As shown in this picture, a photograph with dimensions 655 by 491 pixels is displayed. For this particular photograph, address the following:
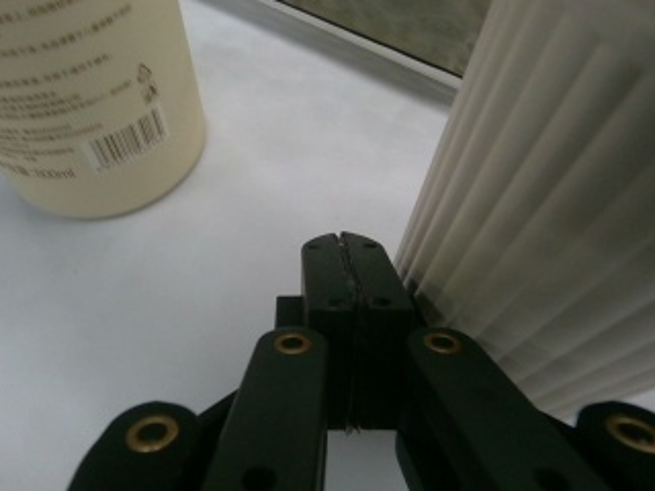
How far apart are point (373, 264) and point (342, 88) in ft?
0.43

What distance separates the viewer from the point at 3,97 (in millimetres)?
108

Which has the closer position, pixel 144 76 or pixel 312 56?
pixel 144 76

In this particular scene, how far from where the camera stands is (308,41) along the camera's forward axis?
21.7 cm

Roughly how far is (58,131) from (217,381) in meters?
0.09

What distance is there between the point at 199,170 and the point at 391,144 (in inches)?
3.10

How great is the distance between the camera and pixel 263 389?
0.06 metres

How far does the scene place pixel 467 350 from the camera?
69mm

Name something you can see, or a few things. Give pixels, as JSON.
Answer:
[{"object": "ribbed bottle", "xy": [584, 226]}]

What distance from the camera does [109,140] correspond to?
5.08 inches

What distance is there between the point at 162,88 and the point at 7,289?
8.5cm

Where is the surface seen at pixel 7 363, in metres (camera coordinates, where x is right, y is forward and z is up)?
(-0.098, 0.129, -0.036)

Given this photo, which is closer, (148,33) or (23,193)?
(148,33)

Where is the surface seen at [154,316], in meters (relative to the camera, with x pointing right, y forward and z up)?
(-0.056, 0.140, -0.023)

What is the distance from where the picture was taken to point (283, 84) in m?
0.20

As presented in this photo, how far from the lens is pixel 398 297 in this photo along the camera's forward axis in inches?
3.28

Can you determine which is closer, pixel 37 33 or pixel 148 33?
pixel 37 33

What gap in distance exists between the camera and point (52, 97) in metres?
0.11
